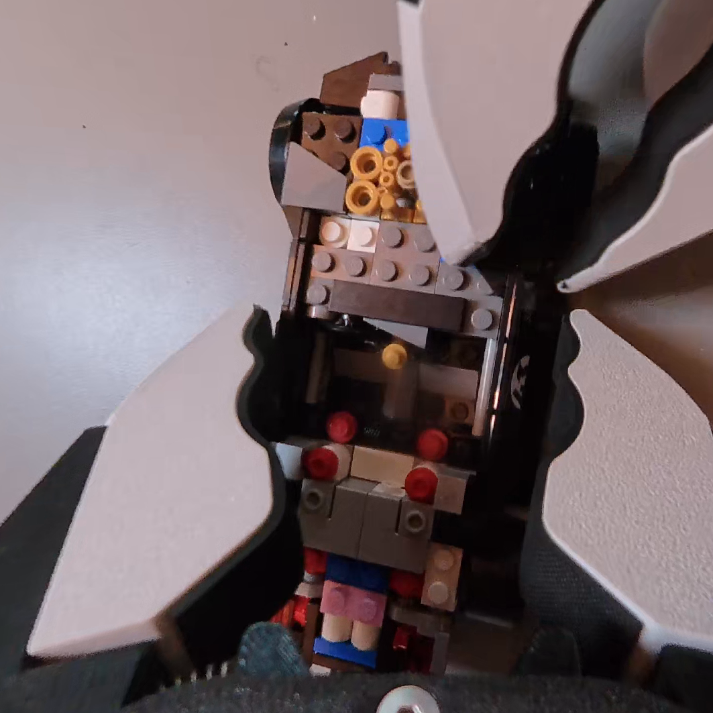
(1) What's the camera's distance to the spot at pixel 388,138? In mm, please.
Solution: about 126 millimeters
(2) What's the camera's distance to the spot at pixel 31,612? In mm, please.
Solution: about 66 millimeters
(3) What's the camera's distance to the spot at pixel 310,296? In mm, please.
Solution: about 132 millimeters
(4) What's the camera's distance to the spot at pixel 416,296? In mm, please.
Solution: about 124 millimeters
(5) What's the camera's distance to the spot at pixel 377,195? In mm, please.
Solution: about 126 millimeters
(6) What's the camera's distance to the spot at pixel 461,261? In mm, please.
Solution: about 112 millimeters
